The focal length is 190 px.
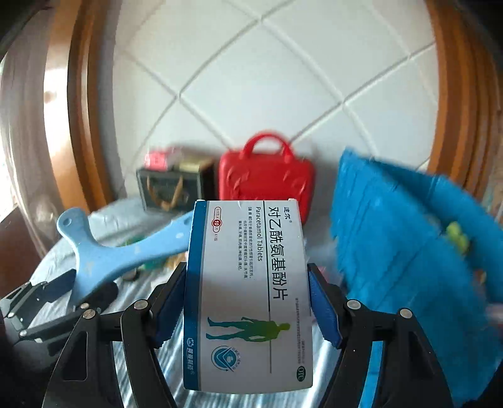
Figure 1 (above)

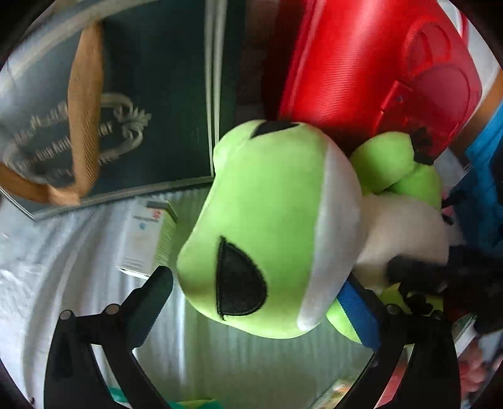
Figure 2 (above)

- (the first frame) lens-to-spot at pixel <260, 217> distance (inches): 4.8
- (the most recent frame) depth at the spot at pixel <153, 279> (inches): 3.2
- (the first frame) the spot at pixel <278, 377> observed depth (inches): 2.8
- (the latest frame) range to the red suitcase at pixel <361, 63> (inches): 3.1
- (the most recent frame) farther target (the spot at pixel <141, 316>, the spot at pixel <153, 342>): spot at pixel <153, 342>
